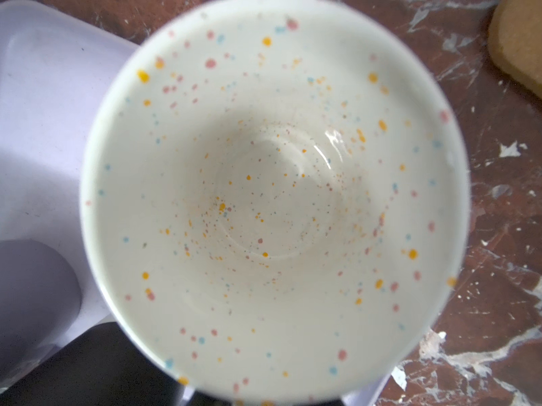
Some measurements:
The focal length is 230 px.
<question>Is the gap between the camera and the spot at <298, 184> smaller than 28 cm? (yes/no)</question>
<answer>Yes</answer>
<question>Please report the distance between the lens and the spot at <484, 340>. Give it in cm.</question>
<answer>Around 16.6 cm</answer>
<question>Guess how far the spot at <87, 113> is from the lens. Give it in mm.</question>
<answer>Around 144 mm</answer>
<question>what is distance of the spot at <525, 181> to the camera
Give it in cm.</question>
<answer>Around 14.8 cm</answer>
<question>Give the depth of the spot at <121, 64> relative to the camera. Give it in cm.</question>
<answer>Around 13.8 cm</answer>
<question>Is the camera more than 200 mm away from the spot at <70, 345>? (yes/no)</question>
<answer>No</answer>
